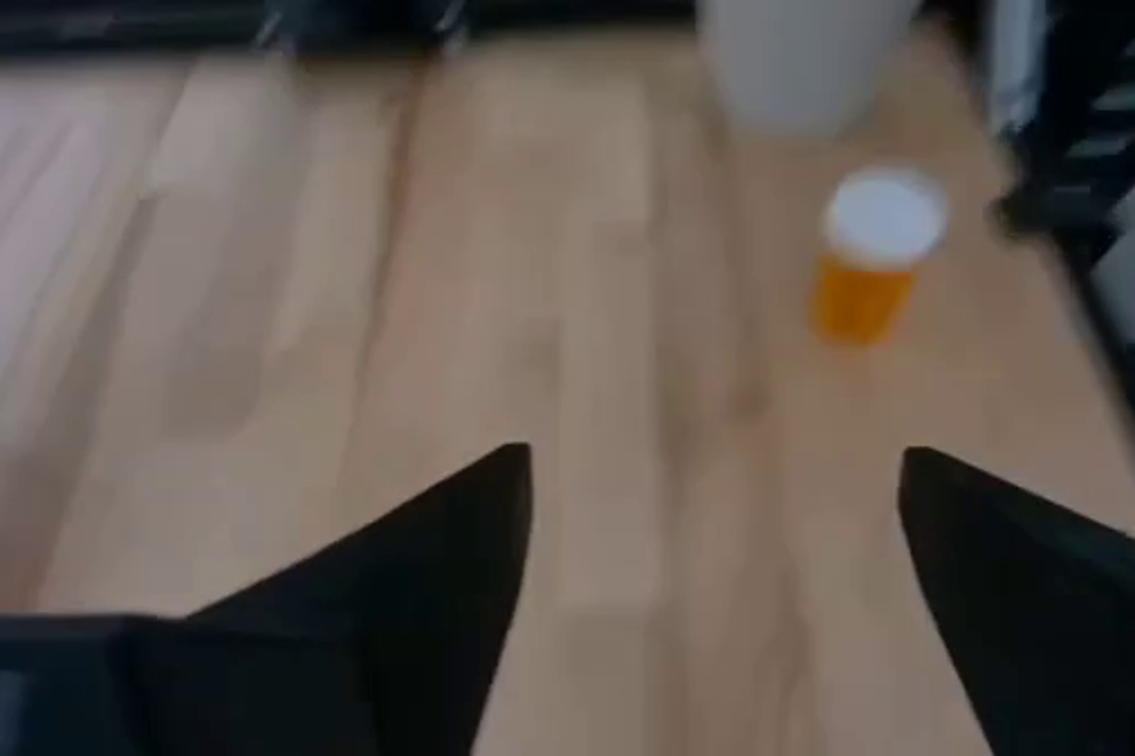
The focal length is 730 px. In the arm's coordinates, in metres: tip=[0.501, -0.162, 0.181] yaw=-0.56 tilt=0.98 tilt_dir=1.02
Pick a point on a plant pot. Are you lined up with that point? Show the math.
Plant pot: pixel (806, 39)
Spot straight below the gripper: (701, 715)
Offset right in the picture ≈ 0.057 m
Offset up in the picture ≈ 0.276 m
Picture right, in the arm's axes = (cos(yaw), sin(yaw)) = (cos(-0.56), sin(-0.56)) = (0.847, -0.531)
Picture up, in the arm's axes = (-sin(yaw), cos(yaw)) = (0.531, 0.847)
Move = offset right × picture right + offset up × picture up = 0.057 × (0.847, -0.531) + 0.276 × (0.531, 0.847) = (0.195, 0.204) m
New position = tip + move = (0.501, -0.162) + (0.195, 0.204) = (0.696, 0.042) m
Length of the move = √(0.195² + 0.204²) = 0.282 m
Lined up (within 0.02 m)? 0.282 ≥ 0.02, so no
